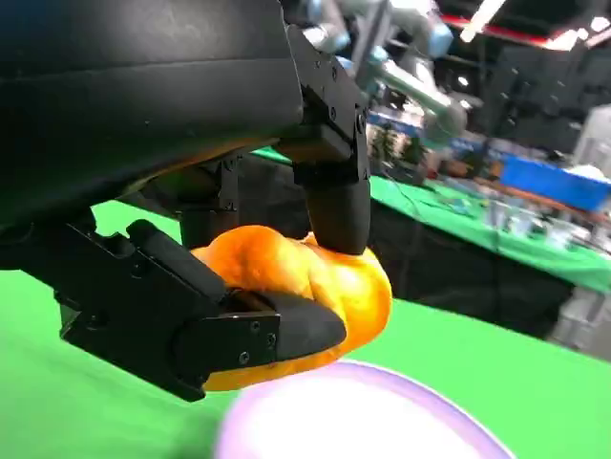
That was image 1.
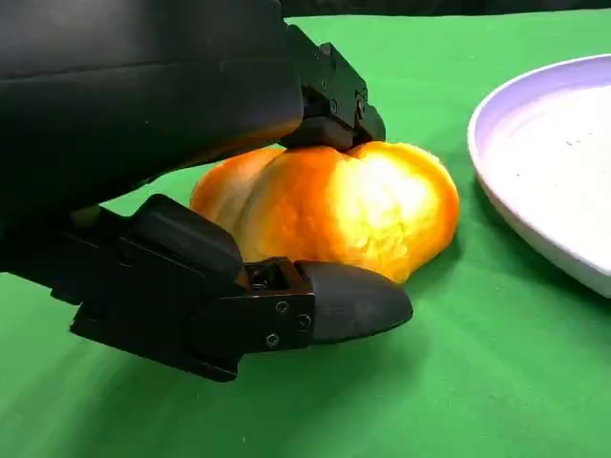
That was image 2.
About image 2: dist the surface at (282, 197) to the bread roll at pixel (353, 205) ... 2.3 cm
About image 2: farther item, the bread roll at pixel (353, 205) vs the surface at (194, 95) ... the bread roll at pixel (353, 205)
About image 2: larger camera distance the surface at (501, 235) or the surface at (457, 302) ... the surface at (501, 235)
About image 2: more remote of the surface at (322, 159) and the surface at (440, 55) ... the surface at (440, 55)
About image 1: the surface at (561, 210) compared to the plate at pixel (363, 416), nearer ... the plate at pixel (363, 416)
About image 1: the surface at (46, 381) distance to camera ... 23.7 cm
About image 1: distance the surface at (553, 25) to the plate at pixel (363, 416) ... 385.8 cm
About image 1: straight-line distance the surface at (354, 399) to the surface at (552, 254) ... 73.8 cm
